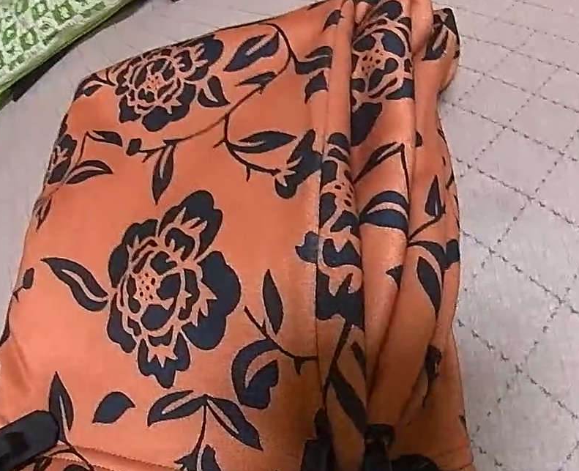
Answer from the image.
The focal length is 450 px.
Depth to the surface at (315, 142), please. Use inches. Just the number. 6.0
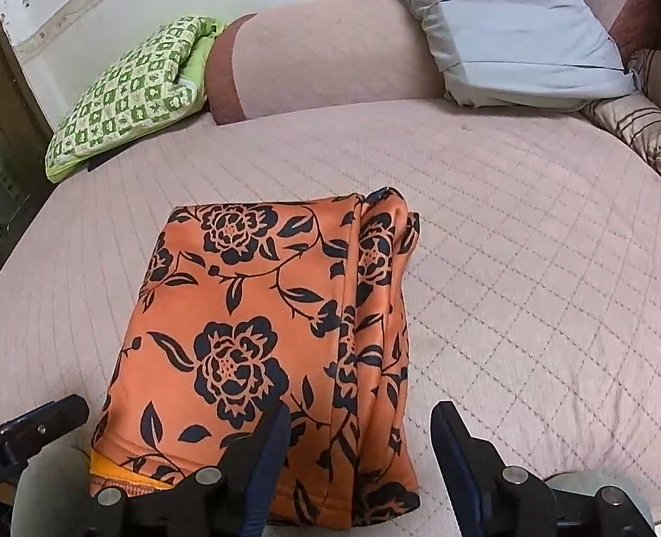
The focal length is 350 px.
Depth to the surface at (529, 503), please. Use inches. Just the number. 2.1
